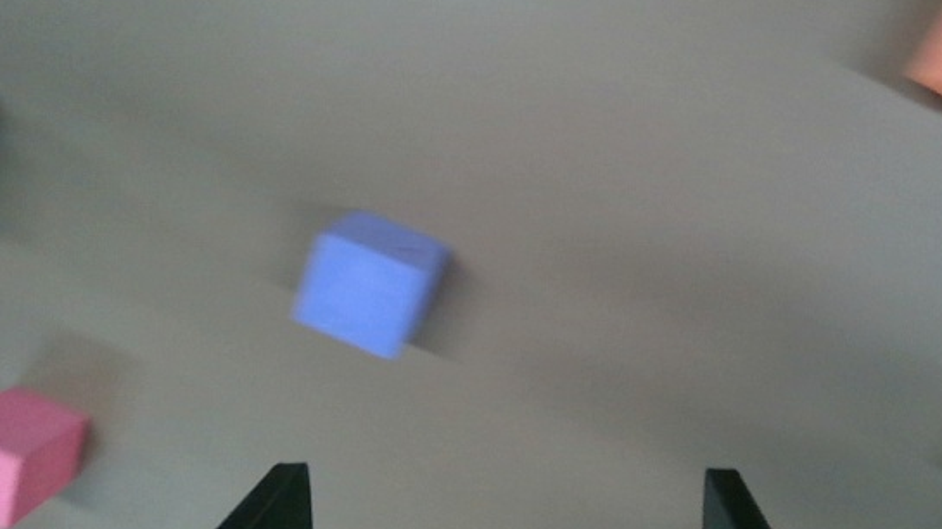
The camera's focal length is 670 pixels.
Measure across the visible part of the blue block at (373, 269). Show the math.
Physical span ≈ 8.2 cm
Edge pixels: (344, 339), (393, 221)
Span in pixels = sqrt((393 - 344)^2 + (339 - 221)^2) = 128 px
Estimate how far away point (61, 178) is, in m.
0.45
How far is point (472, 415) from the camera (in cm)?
47.0
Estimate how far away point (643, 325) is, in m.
0.44
